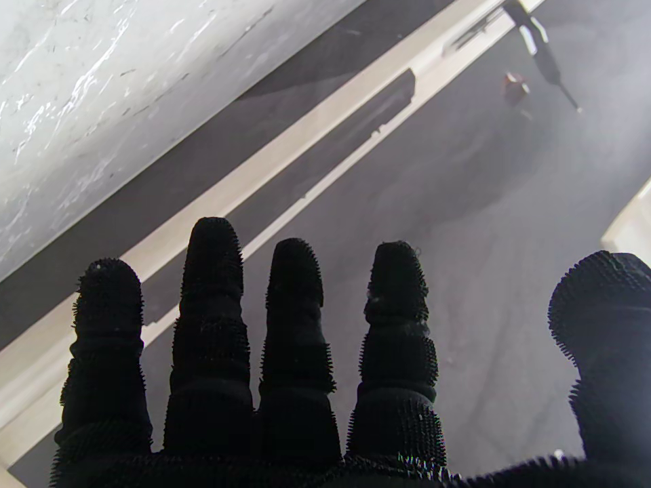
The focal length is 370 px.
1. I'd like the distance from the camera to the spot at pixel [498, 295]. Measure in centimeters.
63.2 cm
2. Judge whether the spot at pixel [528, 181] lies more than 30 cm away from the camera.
Yes
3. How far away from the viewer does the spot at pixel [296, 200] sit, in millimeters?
510 mm
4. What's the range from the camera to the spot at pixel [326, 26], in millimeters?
546 mm
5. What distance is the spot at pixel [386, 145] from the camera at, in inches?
22.7 in
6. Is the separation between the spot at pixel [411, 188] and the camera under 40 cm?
No
